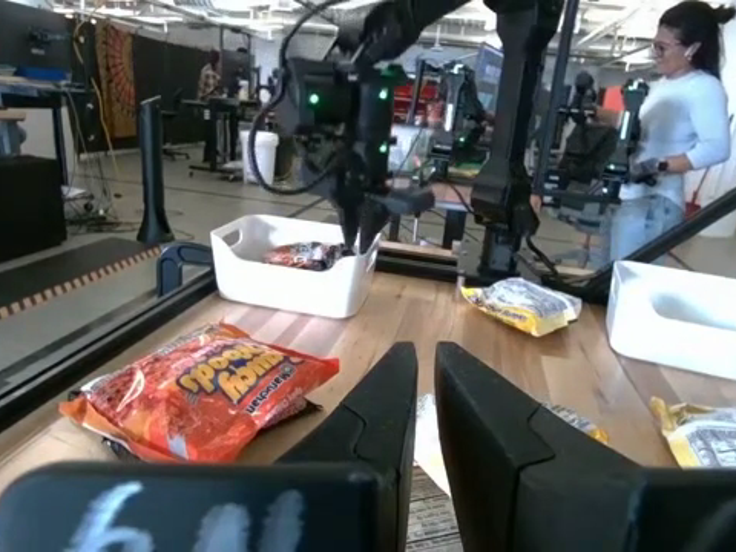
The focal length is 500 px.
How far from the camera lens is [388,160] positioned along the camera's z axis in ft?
1.886

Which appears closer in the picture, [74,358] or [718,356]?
[74,358]

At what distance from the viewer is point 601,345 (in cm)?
58.9

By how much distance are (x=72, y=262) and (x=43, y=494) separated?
3.706 metres

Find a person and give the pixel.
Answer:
(681,123)

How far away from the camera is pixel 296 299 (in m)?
0.595

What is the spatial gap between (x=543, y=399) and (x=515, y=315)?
0.148 metres

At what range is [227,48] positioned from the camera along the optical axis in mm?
4769

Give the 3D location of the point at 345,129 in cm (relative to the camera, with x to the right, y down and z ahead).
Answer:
(-2.4, -16.2, 55.3)

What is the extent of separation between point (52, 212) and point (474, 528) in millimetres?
4006

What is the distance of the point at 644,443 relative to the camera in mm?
409

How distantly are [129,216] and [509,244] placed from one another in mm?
4107

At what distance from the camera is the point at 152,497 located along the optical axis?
3.5 centimetres

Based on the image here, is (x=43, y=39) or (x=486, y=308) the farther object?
(x=43, y=39)

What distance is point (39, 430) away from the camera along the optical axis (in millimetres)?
368

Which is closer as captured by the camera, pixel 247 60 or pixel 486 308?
pixel 486 308

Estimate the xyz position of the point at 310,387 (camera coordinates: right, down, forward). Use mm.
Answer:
(-41, 80, 359)

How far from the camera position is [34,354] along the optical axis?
2.155 metres
